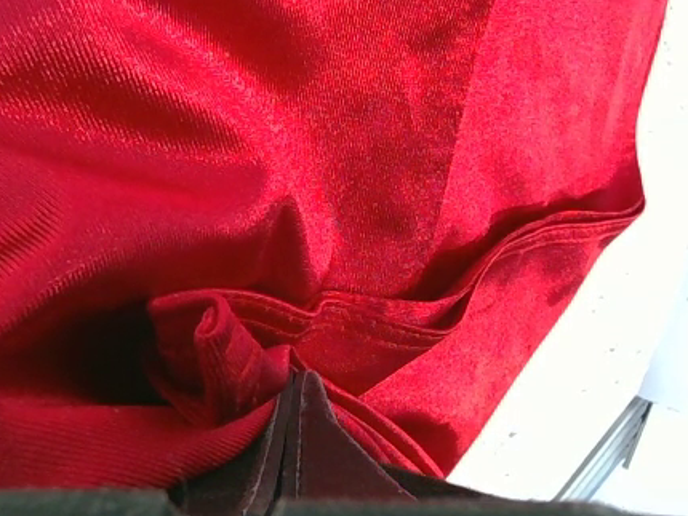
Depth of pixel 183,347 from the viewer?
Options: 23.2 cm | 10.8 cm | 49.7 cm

10.8 cm

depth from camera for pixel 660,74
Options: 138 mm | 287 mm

287 mm

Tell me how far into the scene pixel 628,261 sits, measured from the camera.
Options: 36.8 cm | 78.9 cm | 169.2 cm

36.8 cm

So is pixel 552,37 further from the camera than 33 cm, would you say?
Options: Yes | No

No

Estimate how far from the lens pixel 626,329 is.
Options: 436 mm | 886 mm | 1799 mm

436 mm

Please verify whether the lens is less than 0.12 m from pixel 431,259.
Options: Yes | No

No

